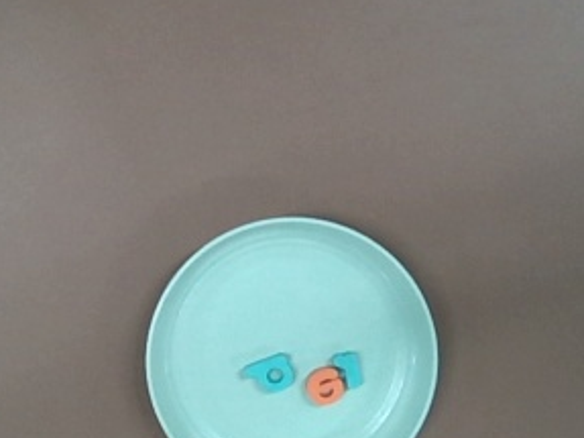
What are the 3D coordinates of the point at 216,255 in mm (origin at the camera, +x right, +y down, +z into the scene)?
(-53, 25, 543)

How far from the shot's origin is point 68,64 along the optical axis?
0.538 meters

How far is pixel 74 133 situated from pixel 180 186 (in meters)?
0.083

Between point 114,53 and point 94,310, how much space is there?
0.182 m

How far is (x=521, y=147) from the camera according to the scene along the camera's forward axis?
0.571 meters

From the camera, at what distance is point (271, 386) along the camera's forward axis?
21.93 inches

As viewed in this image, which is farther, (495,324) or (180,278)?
(495,324)

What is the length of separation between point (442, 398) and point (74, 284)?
275 mm

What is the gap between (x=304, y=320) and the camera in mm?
561

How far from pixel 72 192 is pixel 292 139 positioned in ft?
0.523

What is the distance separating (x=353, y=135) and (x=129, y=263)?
18.2cm

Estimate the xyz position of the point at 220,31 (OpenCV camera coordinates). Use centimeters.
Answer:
(-5.1, -13.1, 54.7)

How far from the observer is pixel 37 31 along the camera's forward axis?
1.755 feet

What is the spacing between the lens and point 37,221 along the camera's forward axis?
54.4 cm

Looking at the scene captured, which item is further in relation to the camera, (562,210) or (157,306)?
(562,210)

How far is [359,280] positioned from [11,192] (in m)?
0.253

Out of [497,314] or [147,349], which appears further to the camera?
[497,314]

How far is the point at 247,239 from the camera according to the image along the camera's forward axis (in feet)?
1.789

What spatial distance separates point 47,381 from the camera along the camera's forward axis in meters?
0.552

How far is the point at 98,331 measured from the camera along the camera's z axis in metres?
0.553

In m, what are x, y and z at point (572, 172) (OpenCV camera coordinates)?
(0.195, -0.033, 0.575)
